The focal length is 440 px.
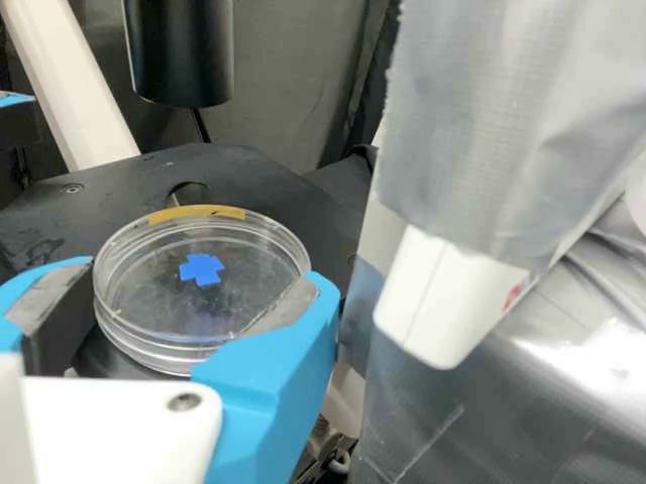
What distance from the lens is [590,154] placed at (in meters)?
0.07

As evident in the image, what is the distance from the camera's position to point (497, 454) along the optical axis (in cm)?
11.2

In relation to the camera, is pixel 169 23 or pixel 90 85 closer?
pixel 169 23

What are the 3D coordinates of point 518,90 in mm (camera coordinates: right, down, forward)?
(31, -24, 72)

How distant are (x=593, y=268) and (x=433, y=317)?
0.200 feet

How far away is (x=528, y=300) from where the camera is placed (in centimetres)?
10.7

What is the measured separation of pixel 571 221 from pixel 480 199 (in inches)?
0.70

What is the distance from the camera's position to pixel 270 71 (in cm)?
96.5

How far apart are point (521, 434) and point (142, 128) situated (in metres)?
1.01

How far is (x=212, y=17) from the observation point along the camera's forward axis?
18.7 cm

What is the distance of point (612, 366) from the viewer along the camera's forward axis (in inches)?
3.59

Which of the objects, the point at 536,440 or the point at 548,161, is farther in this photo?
the point at 536,440

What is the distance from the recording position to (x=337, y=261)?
0.25 m

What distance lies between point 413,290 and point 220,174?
0.826 feet

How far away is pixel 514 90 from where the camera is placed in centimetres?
7.2

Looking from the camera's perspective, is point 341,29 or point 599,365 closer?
point 599,365

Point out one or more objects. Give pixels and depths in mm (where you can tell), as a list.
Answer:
- clear round petri dish [152, 344]
- black microscope stage [284, 193]: 305 mm

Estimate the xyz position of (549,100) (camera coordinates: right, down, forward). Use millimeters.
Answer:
(35, -22, 70)
